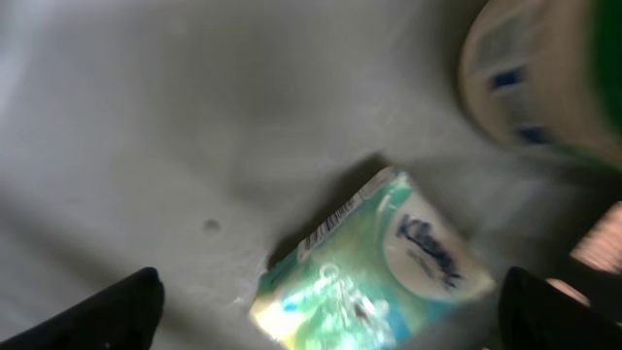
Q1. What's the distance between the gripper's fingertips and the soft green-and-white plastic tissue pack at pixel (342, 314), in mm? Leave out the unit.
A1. 29

